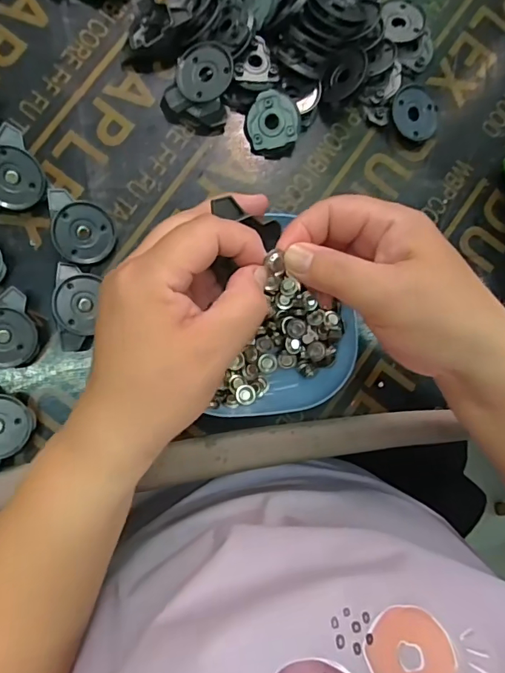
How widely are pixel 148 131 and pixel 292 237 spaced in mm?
181

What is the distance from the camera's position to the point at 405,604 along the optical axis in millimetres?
216

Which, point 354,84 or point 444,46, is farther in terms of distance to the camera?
point 444,46

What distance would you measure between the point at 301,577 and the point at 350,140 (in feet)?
1.03

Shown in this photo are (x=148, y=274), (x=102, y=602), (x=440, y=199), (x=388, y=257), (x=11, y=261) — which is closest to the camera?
(x=148, y=274)

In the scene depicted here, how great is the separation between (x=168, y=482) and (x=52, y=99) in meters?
0.30

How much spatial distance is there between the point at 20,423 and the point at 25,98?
0.24 meters

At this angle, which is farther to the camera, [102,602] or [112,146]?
[112,146]

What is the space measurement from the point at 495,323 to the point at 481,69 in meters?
0.27

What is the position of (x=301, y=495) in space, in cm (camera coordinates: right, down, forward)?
(3.6, 11.7, 34.1)

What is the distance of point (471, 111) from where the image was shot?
0.38m

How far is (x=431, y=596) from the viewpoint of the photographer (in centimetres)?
21.8

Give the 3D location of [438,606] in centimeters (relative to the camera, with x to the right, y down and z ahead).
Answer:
(8.5, 12.3, 21.3)

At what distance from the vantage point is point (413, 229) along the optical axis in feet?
0.78

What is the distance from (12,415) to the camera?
324mm

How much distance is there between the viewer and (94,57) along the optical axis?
35.7 cm

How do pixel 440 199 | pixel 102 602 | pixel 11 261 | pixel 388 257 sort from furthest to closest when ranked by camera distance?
pixel 440 199
pixel 11 261
pixel 102 602
pixel 388 257

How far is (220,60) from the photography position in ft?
1.11

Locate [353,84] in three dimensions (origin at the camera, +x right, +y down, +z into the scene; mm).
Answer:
(76, -189, 349)

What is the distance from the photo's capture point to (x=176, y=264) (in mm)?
211

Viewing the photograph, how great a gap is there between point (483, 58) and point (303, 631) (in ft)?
1.44

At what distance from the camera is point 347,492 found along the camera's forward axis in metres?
0.36

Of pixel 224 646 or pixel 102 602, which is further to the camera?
pixel 102 602
